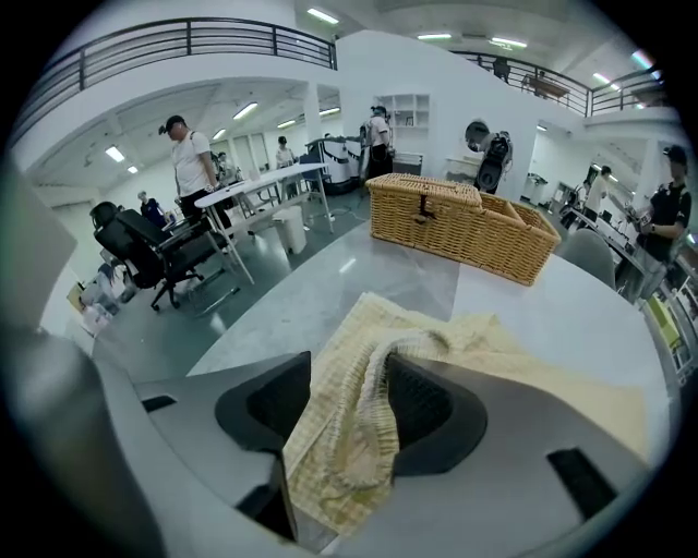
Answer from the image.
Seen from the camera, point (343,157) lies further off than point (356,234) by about 235.5 cm.
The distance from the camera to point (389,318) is 15.2 cm.
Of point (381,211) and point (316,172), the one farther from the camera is point (316,172).
